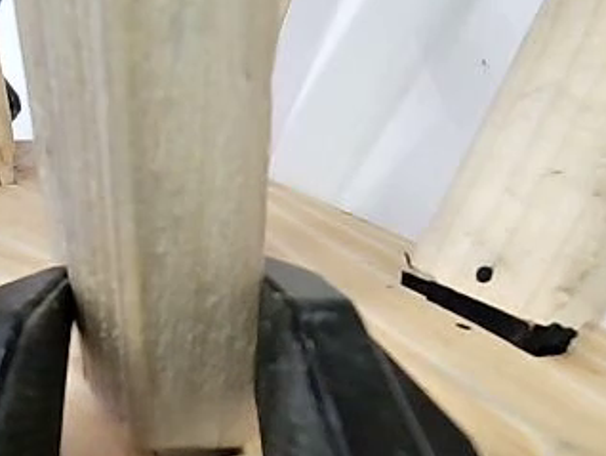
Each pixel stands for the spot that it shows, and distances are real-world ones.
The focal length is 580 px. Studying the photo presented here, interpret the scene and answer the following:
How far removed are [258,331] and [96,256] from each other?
26 mm

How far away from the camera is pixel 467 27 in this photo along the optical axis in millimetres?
233

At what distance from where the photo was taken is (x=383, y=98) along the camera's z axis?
0.254 m

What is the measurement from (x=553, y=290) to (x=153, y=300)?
9.5cm

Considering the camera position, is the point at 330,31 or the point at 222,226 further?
the point at 330,31

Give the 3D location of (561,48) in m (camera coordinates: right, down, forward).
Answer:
(0.053, -0.038, 0.137)

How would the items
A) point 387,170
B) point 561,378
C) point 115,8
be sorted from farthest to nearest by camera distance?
point 387,170 > point 561,378 > point 115,8

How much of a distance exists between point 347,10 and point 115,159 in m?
0.233

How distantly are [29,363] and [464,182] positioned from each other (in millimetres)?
113

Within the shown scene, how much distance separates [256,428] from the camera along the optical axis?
9.6 cm

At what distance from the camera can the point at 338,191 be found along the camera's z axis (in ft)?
0.851

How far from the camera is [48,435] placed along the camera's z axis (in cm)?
7.3

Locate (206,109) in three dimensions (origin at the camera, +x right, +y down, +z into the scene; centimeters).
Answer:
(-1.2, -1.5, 7.0)

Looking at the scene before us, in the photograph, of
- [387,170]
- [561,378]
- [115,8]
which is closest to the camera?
[115,8]

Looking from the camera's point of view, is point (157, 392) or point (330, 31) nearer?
point (157, 392)

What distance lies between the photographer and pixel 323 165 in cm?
26.9

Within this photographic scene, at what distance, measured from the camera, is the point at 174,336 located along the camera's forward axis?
8.2 cm

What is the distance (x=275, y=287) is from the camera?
82 millimetres

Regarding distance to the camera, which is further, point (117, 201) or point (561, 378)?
point (561, 378)

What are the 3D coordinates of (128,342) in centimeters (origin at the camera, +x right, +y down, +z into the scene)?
(-2.5, 1.7, 8.1)

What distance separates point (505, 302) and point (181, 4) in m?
0.107

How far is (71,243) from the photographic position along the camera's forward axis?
0.261 feet

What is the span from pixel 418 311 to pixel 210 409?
7.2cm
